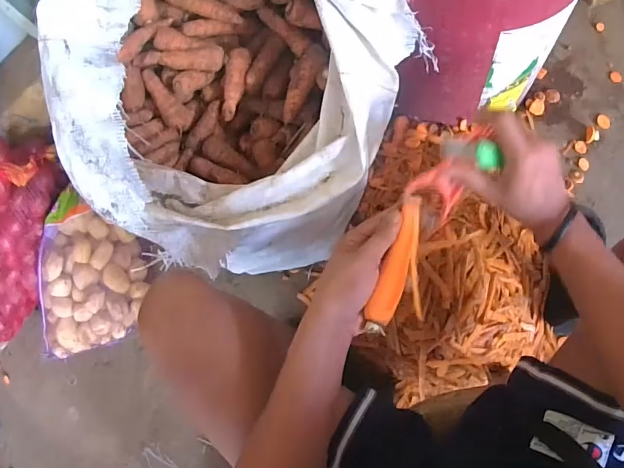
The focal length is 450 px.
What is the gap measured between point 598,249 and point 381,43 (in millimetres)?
350

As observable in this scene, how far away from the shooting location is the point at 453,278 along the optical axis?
64.1 cm

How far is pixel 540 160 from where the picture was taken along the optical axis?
37.7cm

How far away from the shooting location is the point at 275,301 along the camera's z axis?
1.01 meters

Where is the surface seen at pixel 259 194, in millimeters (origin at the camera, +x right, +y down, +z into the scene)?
(-64, -46, 541)

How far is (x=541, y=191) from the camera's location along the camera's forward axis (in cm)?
38.7

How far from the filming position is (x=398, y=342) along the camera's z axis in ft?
2.50

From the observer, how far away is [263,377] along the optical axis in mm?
459

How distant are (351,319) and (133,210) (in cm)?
31.0

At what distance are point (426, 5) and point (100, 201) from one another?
18.86 inches

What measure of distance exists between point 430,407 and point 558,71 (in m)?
0.81

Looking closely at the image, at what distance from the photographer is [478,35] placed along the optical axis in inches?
21.24

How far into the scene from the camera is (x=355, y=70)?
47.8 cm

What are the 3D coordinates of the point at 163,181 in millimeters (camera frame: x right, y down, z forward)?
(-207, -70, 596)

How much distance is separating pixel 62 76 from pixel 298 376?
45.6cm

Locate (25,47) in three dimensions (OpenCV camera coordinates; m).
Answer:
(-0.660, -0.388, 0.787)

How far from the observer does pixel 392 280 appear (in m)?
0.43
